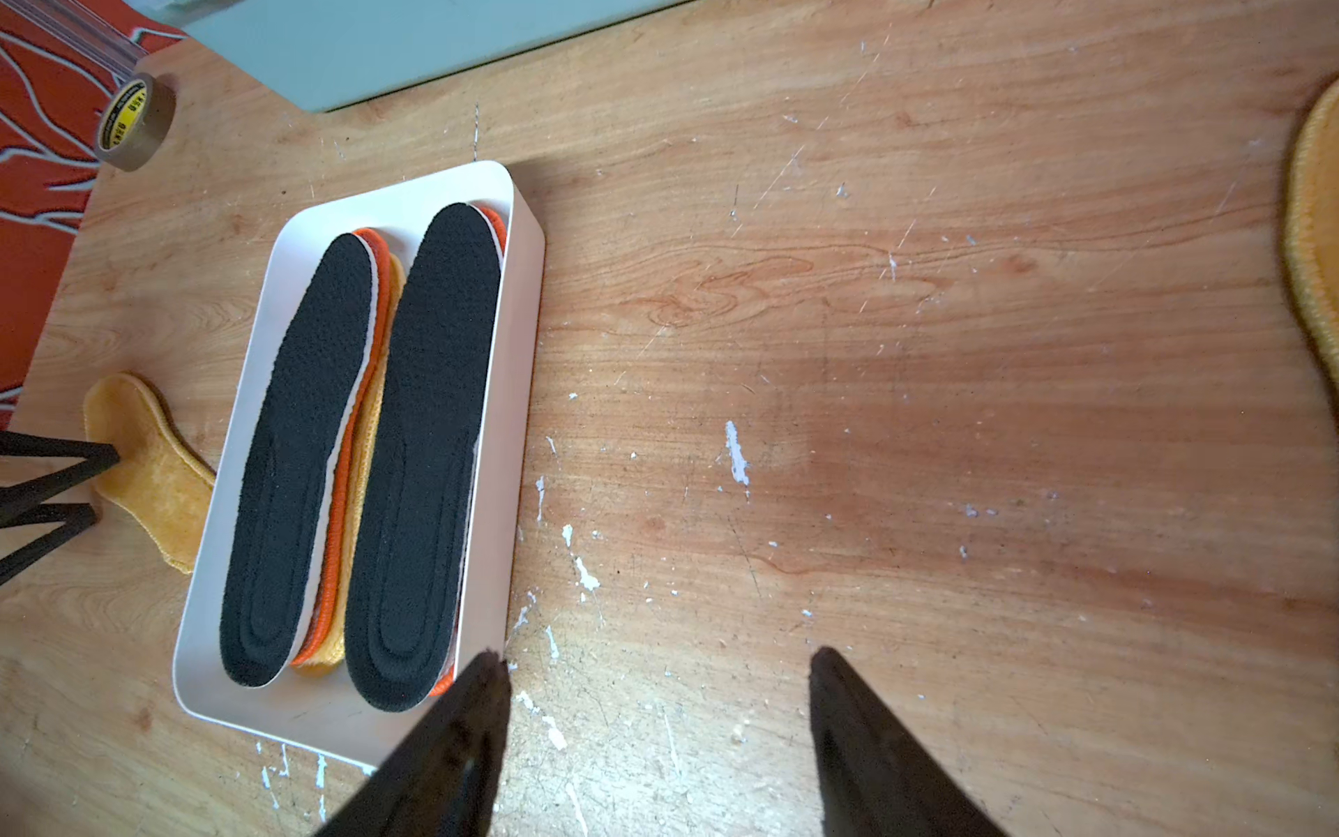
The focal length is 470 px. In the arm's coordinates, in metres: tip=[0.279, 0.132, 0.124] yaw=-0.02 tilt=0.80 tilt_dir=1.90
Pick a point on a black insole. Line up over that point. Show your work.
Black insole: at (415, 507)
Going straight down, the gripper lands at: (748, 611)
Gap right in the picture ≈ -0.159 m
Gap up in the picture ≈ 0.042 m
Picture right, in the arm's axes = (cos(yaw), sin(yaw)) = (cos(-0.02), sin(-0.02)) = (1.000, -0.020)
Picture up, in the arm's axes = (-sin(yaw), cos(yaw)) = (0.020, 1.000)
Move = gap right * picture right + gap up * picture up = -0.159 * (1.000, -0.020) + 0.042 * (0.020, 1.000) = (-0.158, 0.045) m
Goal = tip + move = (0.279, 0.132) + (-0.158, 0.045) = (0.121, 0.177) m
Length of the move = sqrt((-0.158)^2 + 0.045^2) = 0.164 m
Lined up before the move (within 0.02 m)? 0.164 >= 0.02, so no
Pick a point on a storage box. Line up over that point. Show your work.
Storage box: at (314, 713)
Going straight down, the gripper lands at: (748, 611)
Gap right in the picture ≈ -0.214 m
Gap up in the picture ≈ -0.051 m
Picture right, in the arm's axes = (cos(yaw), sin(yaw)) = (cos(-0.02), sin(-0.02)) = (1.000, -0.020)
Picture up, in the arm's axes = (-sin(yaw), cos(yaw)) = (0.020, 1.000)
Move = gap right * picture right + gap up * picture up = -0.214 * (1.000, -0.020) + (-0.051) * (0.020, 1.000) = (-0.215, -0.047) m
Goal = tip + move = (0.279, 0.132) + (-0.215, -0.047) = (0.064, 0.085) m
Length of the move = sqrt((-0.215)^2 + (-0.047)^2) = 0.220 m
Lined up before the move (within 0.02 m)? 0.220 >= 0.02, so no
